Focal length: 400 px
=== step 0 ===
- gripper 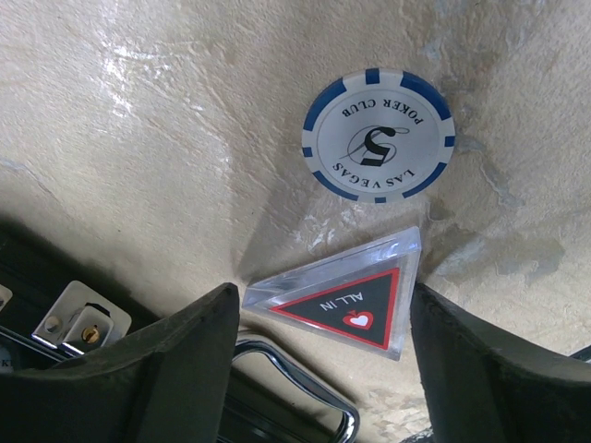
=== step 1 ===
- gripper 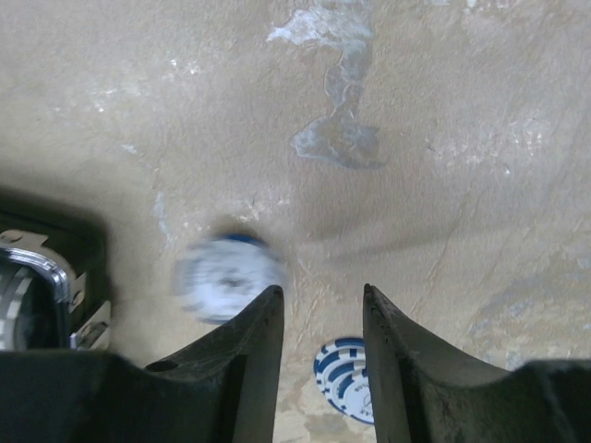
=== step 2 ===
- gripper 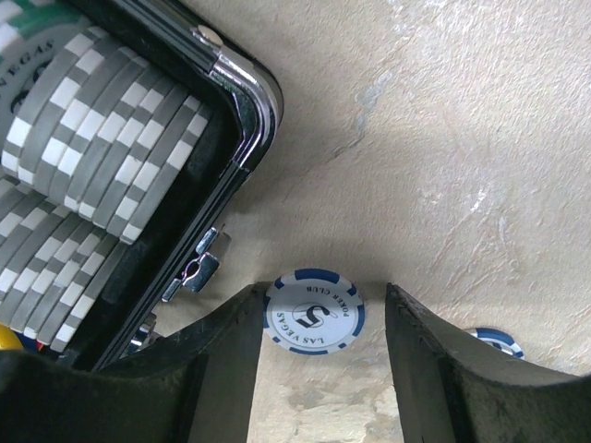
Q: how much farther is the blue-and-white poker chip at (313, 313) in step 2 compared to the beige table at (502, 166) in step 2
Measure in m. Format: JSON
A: {"answer_m": 0.028}
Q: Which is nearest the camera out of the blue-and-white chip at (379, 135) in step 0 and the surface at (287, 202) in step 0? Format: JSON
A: {"answer": "blue-and-white chip at (379, 135) in step 0"}
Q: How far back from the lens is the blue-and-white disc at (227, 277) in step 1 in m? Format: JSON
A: {"answer_m": 0.177}
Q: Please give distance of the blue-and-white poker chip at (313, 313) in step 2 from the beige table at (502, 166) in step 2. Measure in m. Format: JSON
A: {"answer_m": 0.084}
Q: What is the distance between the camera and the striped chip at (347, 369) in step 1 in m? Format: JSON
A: {"answer_m": 0.189}
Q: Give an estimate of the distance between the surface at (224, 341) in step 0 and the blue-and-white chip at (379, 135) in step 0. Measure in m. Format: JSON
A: {"answer_m": 0.078}
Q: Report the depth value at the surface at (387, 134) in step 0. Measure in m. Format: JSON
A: {"answer_m": 0.102}
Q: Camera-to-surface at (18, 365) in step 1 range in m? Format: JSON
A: {"answer_m": 0.035}
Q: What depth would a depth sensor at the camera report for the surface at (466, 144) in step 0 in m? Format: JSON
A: {"answer_m": 0.104}
